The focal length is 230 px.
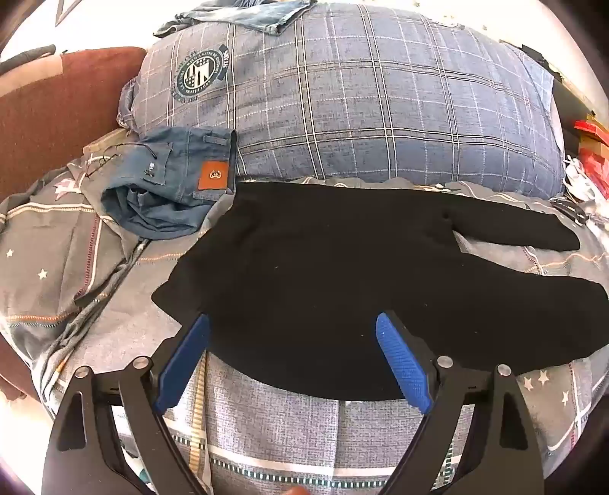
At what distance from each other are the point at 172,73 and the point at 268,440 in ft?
2.500

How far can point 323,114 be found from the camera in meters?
0.434

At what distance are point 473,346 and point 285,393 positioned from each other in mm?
144

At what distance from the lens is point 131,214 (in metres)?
0.315

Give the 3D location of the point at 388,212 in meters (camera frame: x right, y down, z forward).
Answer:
(0.107, -0.041, 0.250)

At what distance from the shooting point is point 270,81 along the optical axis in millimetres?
426

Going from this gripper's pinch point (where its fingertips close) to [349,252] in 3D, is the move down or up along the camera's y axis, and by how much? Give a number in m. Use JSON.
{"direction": "up", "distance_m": 0.032}

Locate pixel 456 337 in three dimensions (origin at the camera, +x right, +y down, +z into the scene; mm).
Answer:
(120, 66, 133)

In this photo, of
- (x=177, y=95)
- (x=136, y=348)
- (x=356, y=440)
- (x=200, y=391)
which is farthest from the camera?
(x=177, y=95)

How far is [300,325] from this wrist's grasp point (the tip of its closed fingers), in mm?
39

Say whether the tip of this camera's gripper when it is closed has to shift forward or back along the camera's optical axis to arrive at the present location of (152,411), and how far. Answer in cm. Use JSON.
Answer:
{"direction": "back", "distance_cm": 8.5}

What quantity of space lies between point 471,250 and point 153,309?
372 mm

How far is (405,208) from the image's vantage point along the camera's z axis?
0.251 meters

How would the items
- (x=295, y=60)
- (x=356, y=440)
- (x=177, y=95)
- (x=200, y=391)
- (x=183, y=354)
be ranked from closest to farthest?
(x=183, y=354) → (x=356, y=440) → (x=200, y=391) → (x=295, y=60) → (x=177, y=95)

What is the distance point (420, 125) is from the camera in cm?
40.2

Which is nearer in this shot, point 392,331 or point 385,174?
point 392,331

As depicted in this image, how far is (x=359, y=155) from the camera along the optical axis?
0.452 m

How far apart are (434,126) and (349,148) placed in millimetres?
207

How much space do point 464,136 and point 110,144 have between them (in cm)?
89.8

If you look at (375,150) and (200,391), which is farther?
(375,150)

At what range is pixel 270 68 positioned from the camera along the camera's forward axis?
1.361 feet

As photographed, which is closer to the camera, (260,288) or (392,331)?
(392,331)

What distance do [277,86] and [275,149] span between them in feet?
0.499

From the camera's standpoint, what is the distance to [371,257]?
207 mm

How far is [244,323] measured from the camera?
170 millimetres

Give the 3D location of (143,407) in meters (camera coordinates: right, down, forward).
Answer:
(-0.044, 0.046, 0.046)

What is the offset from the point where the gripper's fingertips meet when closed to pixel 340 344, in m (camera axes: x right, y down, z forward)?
(0.032, 0.031, 0.019)
